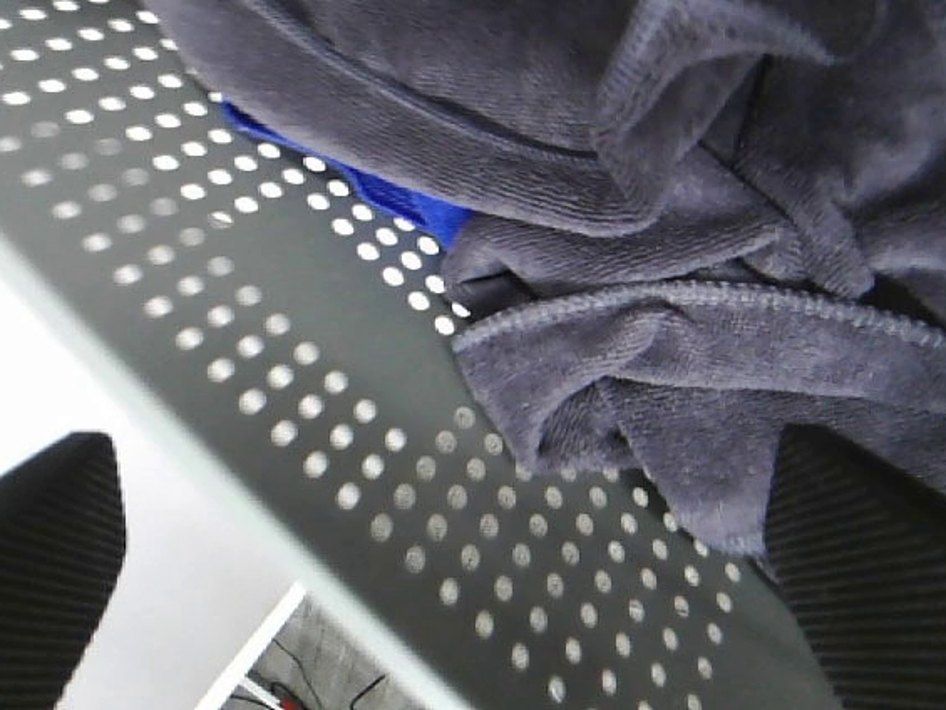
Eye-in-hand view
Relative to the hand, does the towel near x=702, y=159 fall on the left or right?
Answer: right
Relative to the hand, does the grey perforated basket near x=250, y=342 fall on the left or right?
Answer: left
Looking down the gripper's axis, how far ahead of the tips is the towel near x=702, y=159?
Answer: approx. 9.6 cm
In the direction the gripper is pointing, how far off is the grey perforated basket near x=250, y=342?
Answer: approx. 7.9 cm
